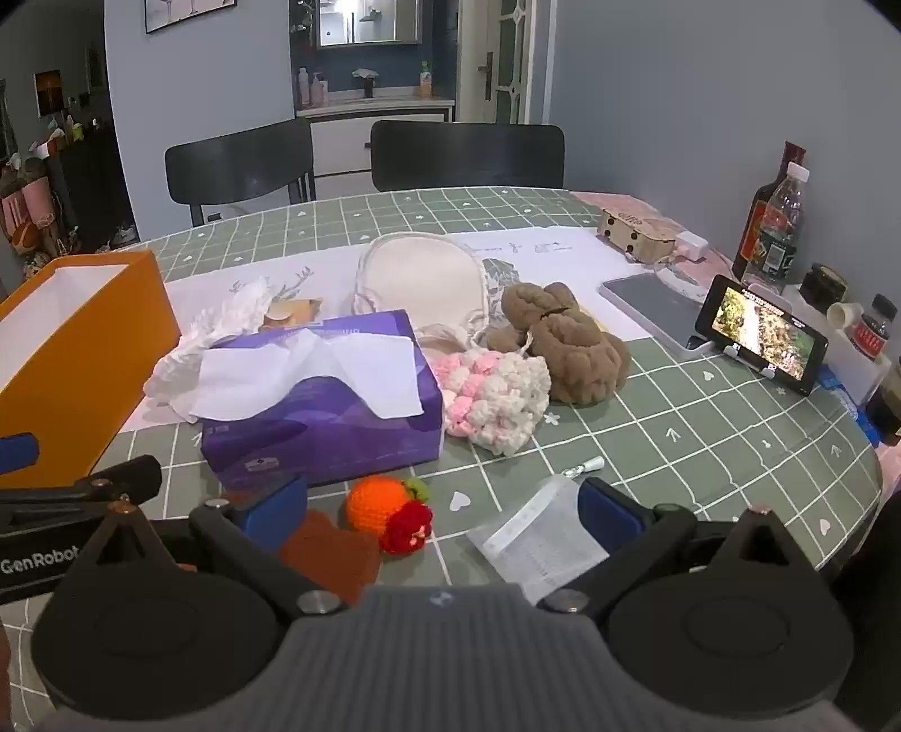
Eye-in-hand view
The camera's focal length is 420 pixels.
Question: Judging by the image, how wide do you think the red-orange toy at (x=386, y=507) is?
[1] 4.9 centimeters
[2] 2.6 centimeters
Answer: [1] 4.9 centimeters

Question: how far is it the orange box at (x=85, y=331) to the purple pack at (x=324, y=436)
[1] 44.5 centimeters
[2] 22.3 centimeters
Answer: [2] 22.3 centimeters

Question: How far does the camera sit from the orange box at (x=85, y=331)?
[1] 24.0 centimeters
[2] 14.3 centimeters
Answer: [1] 24.0 centimeters

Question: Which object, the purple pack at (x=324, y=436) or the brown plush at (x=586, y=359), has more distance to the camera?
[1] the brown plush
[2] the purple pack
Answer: [1] the brown plush

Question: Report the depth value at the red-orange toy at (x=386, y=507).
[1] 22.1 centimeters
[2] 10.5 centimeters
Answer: [1] 22.1 centimeters

